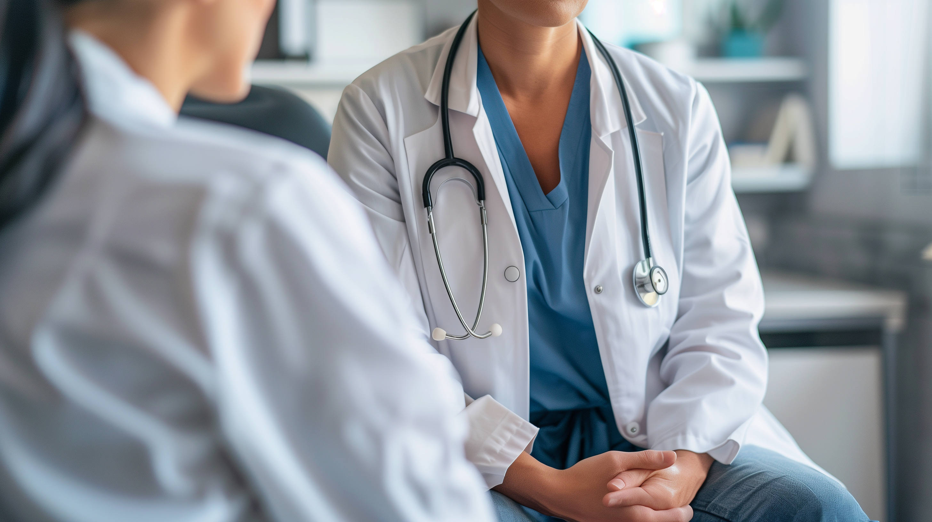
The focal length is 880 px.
Q1. please estimate depth for the lab coat cuff located at (x=495, y=438)
Use a full sentence.
A1. The camera is separated from the lab coat cuff located at (x=495, y=438) by 937 millimetres.

Q2. How far is the lab coat lapel located at (x=605, y=130) from me, looking through this camera? Use a full sentence.
A2. The lab coat lapel located at (x=605, y=130) appears at a camera distance of 1034 millimetres.

Q3. what is distance of the white lab coat located at (x=638, y=343) to the camera
Use a full sentence.
A3. The distance between the camera and the white lab coat located at (x=638, y=343) comes out to 1003 millimetres.

Q4. Please identify which of the surface at (x=221, y=259) and the stethoscope located at (x=642, y=271) is nearest the camera. Use a full sentence.
A4. Of the surface at (x=221, y=259) and the stethoscope located at (x=642, y=271), the shallower in depth is the surface at (x=221, y=259).

Q5. whether the surface at (x=512, y=294) is farther from the viewer than the surface at (x=164, y=65)
A5. yes

